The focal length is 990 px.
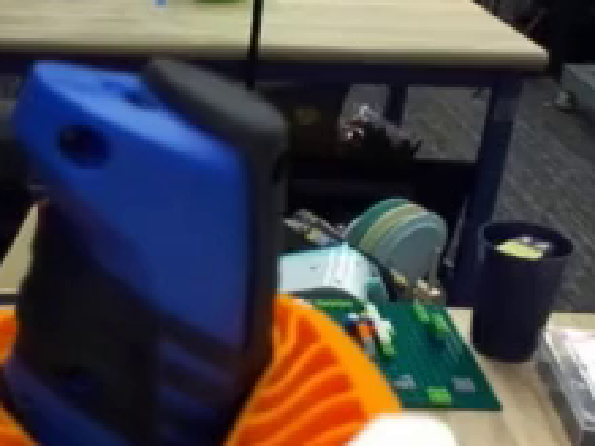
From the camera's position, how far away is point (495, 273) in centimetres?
80.8

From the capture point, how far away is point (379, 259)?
104.3 cm

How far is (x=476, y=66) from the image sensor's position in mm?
2185

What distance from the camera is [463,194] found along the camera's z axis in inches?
81.15

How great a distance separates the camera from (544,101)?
3.875 m

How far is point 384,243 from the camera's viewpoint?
3.490 ft

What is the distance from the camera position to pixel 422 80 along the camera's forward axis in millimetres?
2192

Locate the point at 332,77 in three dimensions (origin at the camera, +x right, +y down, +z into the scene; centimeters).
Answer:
(6.8, -30.8, 216.9)

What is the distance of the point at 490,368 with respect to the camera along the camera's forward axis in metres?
0.821

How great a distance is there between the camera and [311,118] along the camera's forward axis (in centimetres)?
241.0
